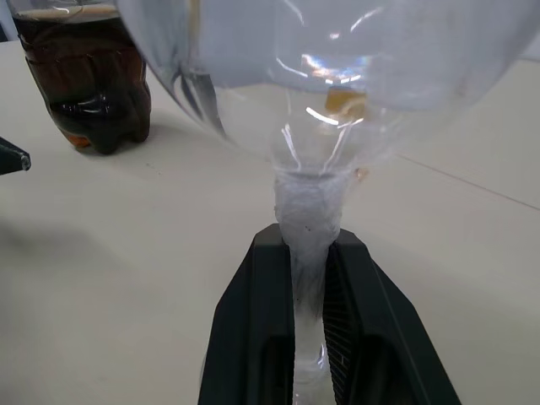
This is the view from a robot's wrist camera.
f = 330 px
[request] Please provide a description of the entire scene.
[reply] A pair of black gripper jaws extends from the bottom of the view, on either side of the narrow stem of a transparent, rounded vessel. Behind it is a pale, flat surface with a thin line running across its right side. A bottle holding a dark liquid stands at the upper left.
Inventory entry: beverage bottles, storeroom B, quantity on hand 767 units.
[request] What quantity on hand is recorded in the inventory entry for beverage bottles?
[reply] The recorded quantity on hand is 767 units.
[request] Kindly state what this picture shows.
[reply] The picture shows a black gripper around the stem of a clear, glass-like vessel above a pale surface, with a bottle of dark liquid in the background.
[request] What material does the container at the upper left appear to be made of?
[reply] It appears to be made of clear plastic.
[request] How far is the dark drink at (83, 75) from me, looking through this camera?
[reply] 8.8 inches
